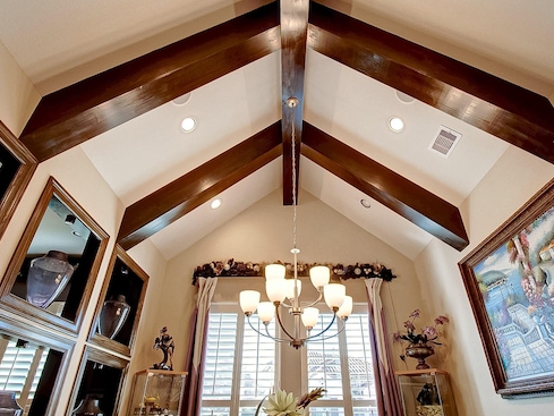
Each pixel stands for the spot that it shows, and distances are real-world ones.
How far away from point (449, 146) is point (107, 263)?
11.0ft

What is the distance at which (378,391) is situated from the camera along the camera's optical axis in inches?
146

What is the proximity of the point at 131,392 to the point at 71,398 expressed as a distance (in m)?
1.16

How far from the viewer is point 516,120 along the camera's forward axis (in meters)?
2.10

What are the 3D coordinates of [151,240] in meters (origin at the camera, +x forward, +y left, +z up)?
(4.21, 1.58, -0.42)

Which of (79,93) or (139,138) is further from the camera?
(139,138)

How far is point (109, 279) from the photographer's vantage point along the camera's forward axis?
3261 millimetres

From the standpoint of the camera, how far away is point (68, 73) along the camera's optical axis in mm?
2304

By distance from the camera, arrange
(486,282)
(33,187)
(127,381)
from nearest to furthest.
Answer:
(33,187), (486,282), (127,381)

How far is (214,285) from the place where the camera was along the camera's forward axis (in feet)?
14.5

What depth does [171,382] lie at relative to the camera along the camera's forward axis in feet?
12.4

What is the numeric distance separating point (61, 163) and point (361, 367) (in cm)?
384

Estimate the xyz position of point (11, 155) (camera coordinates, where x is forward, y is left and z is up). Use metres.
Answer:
(2.07, 1.61, 0.32)

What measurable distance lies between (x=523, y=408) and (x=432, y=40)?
2839 mm

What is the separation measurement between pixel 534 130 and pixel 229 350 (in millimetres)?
3831

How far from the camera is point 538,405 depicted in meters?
2.26

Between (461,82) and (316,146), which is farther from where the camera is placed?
(316,146)

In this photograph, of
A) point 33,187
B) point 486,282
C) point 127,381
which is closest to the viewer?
point 33,187

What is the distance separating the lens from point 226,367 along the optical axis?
4067mm

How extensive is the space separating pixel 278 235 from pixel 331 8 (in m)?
3.04

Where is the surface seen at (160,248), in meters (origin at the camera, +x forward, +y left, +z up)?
(4.45, 1.55, -0.55)

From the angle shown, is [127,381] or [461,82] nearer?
[461,82]

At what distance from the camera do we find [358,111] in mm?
3219
